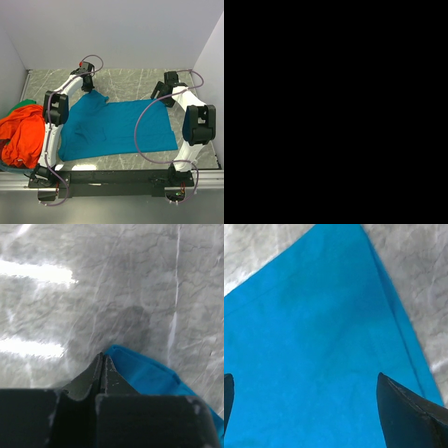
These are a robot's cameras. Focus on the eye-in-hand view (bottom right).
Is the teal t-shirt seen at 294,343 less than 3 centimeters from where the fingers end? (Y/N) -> N.
